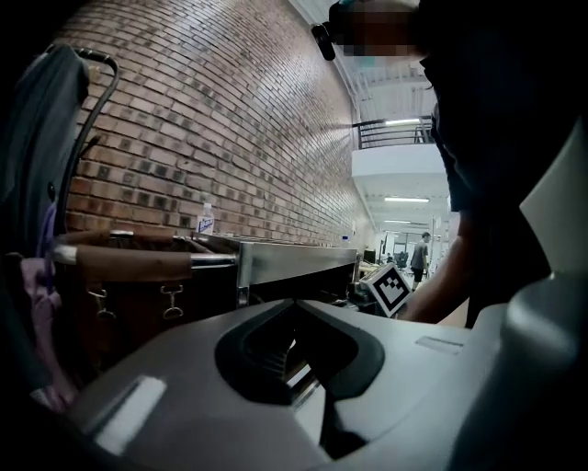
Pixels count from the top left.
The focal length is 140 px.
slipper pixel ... Not in frame
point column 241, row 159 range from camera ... 689 mm
